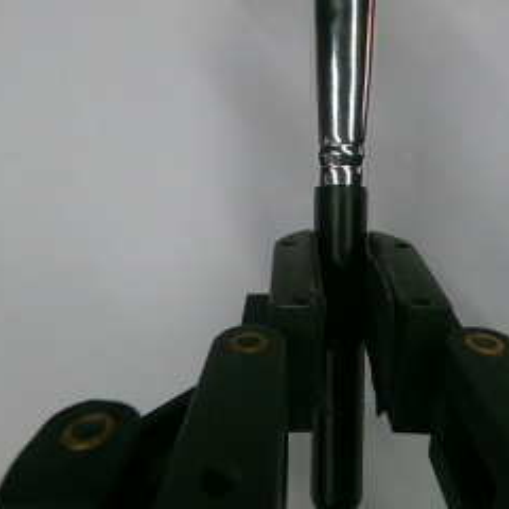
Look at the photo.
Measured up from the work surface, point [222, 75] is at 0.0 cm.
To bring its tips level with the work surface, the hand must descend 2.7 cm.
